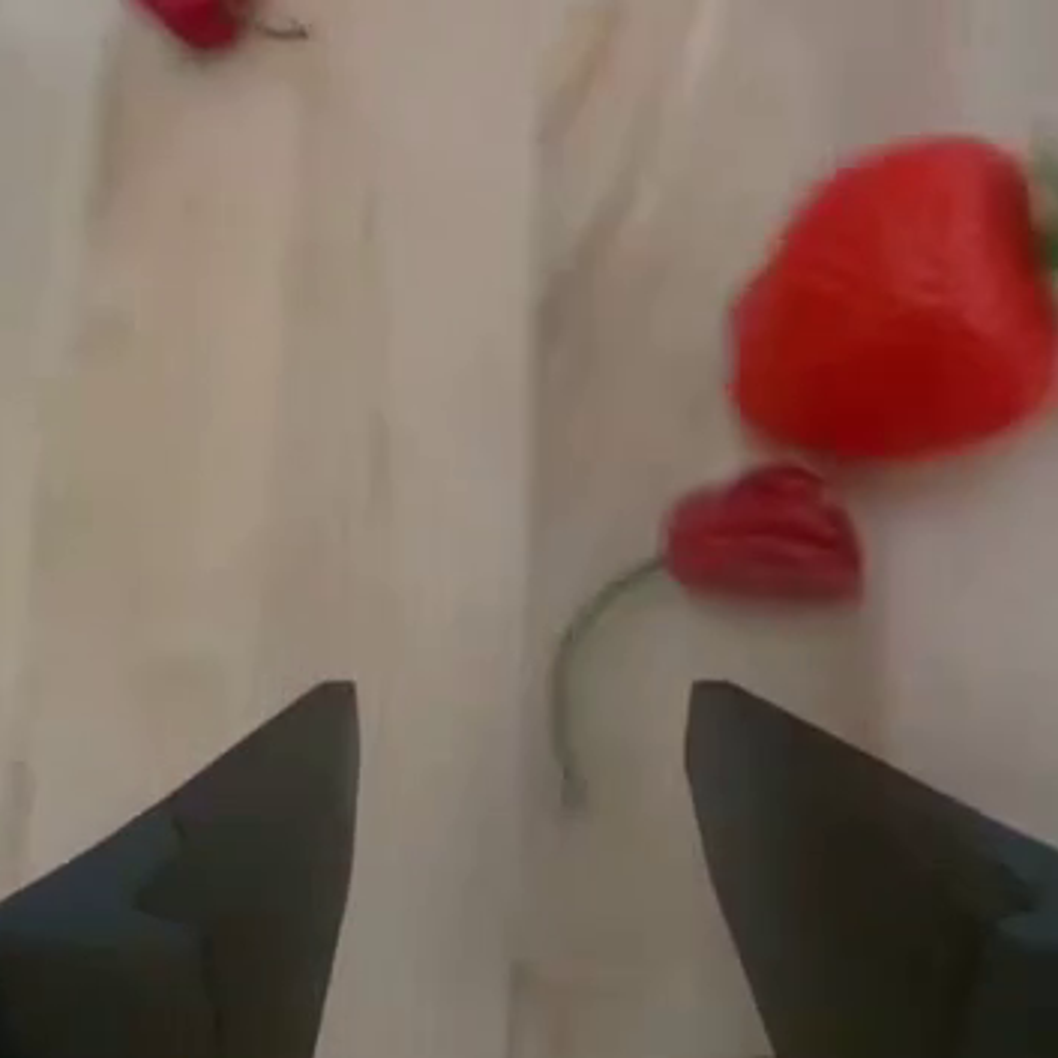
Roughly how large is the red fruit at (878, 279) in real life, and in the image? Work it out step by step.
Real size ≈ 3.8 cm
Edges: (850, 166), (922, 454)
Apparent size = √((922 - 850)² + (454 - 166)²) = 297 px
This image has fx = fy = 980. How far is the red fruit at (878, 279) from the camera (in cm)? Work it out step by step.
Distance = focal length · real size / apparent size = 980 · 3.8 / 297 = 12.5 cm
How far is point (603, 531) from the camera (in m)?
0.150
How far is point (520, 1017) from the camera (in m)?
0.142
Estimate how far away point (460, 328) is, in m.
0.164
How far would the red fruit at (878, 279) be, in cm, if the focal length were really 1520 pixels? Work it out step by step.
Distance = focal length · real size / apparent size = 1520 · 3.8 / 297 = 19.4 cm
